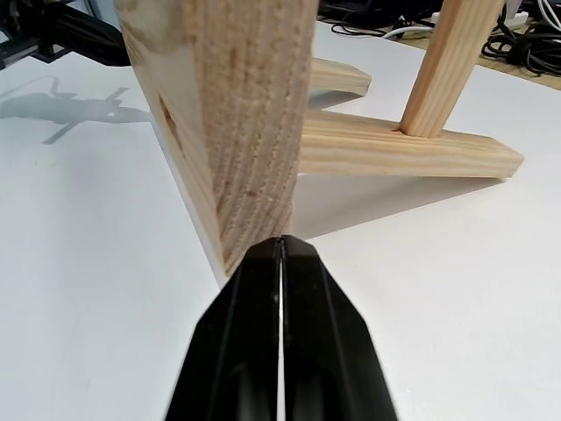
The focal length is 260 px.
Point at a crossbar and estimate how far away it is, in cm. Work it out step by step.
Pixel: (447, 60)
Edges: (425, 54), (470, 74)
Span in the image = sqrt((470 - 425)^2 + (74 - 54)^2) = 49 px
Real span: about 2.6 cm
Depth = focal length * real span / span in the image = 260 * 2.6 / 49 = 13.8 cm
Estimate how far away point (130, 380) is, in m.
0.122
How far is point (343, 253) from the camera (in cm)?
16.6
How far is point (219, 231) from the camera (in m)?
0.105
